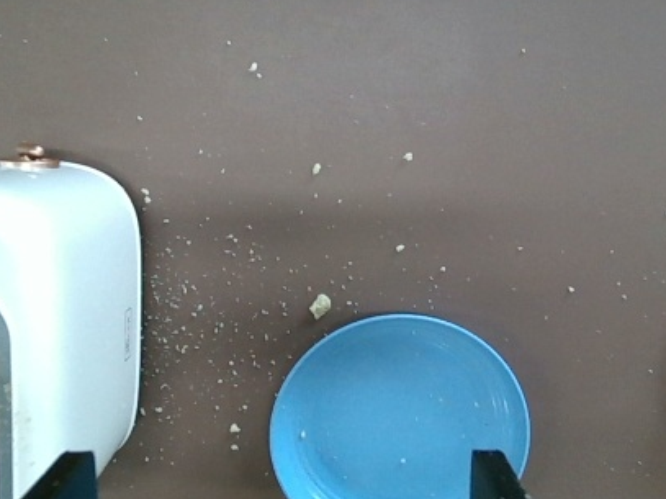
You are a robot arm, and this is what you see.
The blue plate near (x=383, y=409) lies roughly 0.348 m from the fingertips.
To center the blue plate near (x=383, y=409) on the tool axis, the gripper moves 0.055 m to the right and 0.112 m down.
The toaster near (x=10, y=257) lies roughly 0.220 m from the fingertips.
